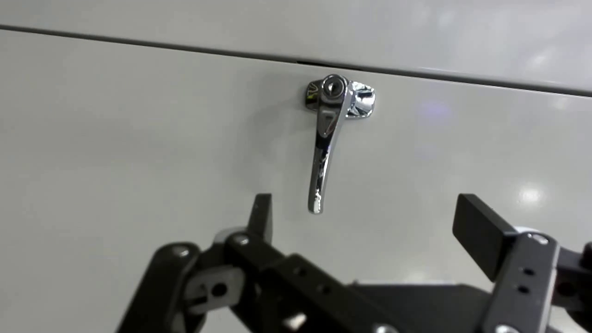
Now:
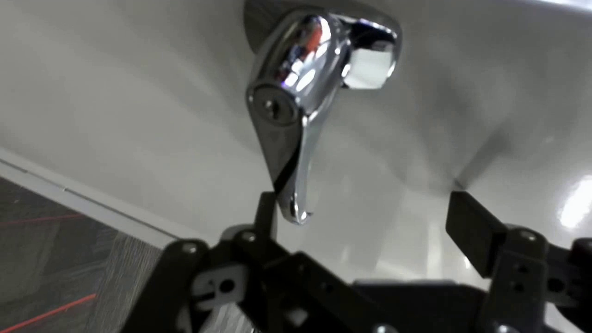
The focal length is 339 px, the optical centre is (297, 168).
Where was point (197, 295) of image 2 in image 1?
on the gripper
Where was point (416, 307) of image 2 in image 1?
on the gripper
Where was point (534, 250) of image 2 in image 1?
on the gripper
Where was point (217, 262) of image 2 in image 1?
on the gripper
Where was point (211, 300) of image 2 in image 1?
on the gripper
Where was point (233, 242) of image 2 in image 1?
on the gripper
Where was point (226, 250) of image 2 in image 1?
on the gripper
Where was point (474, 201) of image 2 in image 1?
on the gripper
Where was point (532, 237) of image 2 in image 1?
on the gripper
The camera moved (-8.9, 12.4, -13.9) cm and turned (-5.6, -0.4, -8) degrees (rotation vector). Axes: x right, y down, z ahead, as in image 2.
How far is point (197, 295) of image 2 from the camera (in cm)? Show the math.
Match in image 1: it moves with the camera, so can't triangulate
Estimated depth: about 10.8 cm
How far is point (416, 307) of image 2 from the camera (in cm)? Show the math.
Match in image 1: it moves with the camera, so can't triangulate
Estimated depth: about 8.7 cm
